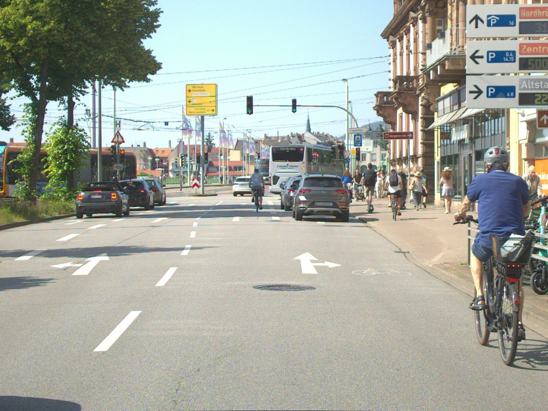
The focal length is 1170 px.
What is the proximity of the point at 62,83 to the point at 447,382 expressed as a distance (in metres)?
38.3

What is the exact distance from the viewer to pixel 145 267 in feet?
61.0

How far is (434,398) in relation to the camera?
801 centimetres

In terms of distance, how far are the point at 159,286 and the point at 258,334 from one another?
5.01 m

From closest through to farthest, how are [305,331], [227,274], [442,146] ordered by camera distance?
[305,331] < [227,274] < [442,146]

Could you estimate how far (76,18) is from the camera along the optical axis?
43000 millimetres

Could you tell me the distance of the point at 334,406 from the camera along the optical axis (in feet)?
25.0

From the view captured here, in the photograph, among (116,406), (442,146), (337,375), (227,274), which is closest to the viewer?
(116,406)

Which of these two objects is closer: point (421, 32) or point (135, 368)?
point (135, 368)

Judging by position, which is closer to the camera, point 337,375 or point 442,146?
point 337,375

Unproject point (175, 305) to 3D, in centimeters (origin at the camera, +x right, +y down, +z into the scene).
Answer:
(-112, 113, 1336)

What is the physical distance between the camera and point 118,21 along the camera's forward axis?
144ft

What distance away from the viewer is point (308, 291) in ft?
49.2

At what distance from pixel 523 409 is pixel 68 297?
7.93 metres

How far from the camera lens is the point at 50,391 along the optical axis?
8.11m

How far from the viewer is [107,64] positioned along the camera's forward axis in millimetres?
42784

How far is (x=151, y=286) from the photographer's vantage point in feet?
51.5

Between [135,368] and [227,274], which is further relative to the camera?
[227,274]

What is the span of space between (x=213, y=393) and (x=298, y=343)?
253 centimetres

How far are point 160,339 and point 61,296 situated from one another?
4.22 m

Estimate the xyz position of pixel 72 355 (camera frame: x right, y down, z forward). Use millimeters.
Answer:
(-1670, 1235, 9709)

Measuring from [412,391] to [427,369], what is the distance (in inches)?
39.9

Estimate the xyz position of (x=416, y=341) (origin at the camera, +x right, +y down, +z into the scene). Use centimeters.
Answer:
(133, 125, 1091)
